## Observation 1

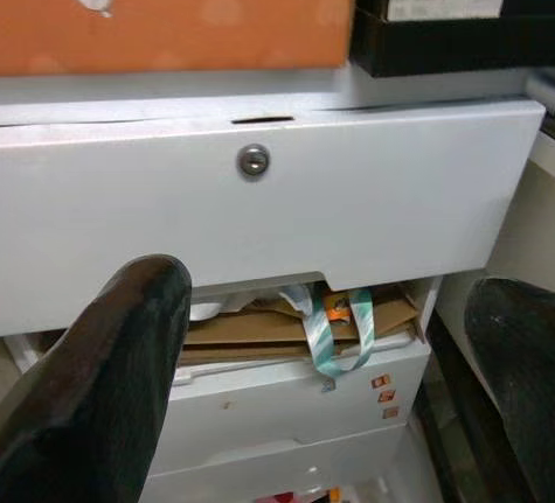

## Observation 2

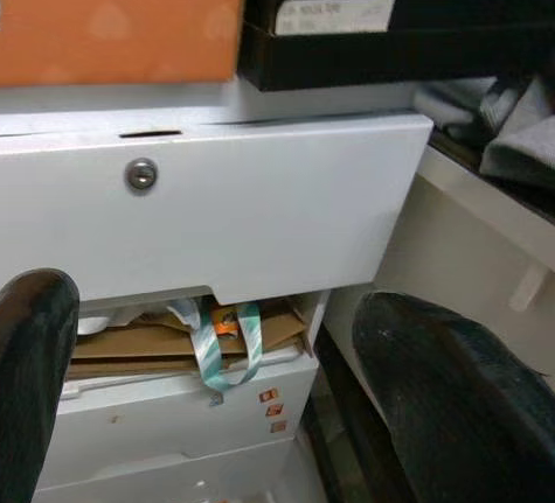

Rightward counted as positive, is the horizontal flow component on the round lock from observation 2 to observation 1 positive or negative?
positive
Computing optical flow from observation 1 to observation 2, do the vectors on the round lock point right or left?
left
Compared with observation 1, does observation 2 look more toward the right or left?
right
